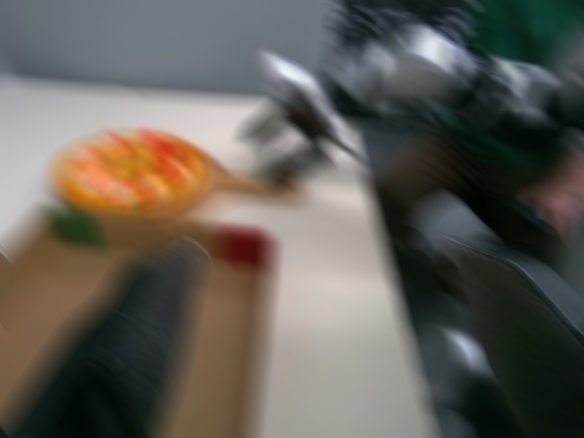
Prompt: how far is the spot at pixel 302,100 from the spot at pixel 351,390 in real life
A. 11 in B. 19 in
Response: A.

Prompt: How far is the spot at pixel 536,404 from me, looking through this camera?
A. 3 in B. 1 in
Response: A.

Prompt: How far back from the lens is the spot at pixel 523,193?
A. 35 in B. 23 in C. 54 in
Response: A.

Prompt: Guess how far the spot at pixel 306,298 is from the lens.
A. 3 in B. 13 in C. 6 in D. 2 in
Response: B.

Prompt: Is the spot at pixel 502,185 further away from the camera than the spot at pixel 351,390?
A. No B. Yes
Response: B.

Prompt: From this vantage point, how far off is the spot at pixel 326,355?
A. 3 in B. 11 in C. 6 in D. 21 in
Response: B.

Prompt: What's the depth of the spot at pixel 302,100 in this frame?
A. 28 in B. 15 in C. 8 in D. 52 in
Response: B.

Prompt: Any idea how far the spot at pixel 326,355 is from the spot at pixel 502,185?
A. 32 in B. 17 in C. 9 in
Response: A.

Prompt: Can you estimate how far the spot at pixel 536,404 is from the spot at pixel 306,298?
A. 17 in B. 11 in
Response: B.

